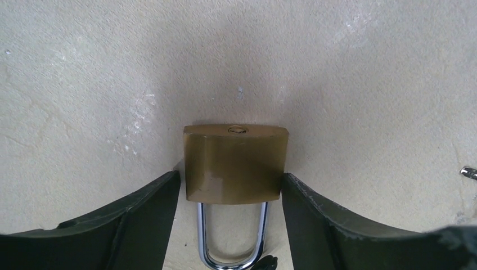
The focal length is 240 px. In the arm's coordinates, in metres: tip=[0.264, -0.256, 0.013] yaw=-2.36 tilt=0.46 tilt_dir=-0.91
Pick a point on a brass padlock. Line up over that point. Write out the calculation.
Brass padlock: at (234, 153)
Going straight down, the gripper lands at: (229, 176)
Error right in the picture ≈ 0.003 m
Error up in the picture ≈ 0.023 m
Picture right, in the arm's axes = (cos(yaw), sin(yaw)) = (cos(-2.36), sin(-2.36)) = (-0.710, -0.704)
Picture up, in the arm's axes = (-sin(yaw), cos(yaw)) = (0.704, -0.710)
Move = error right * picture right + error up * picture up = 0.003 * (-0.710, -0.704) + 0.023 * (0.704, -0.710) = (0.014, -0.018) m
New position = tip + move = (0.264, -0.256) + (0.014, -0.018) = (0.278, -0.274) m
Length of the move = sqrt(0.014^2 + (-0.018)^2) = 0.023 m
Lined up already (within 0.02 m)? 0.023 >= 0.02, so no
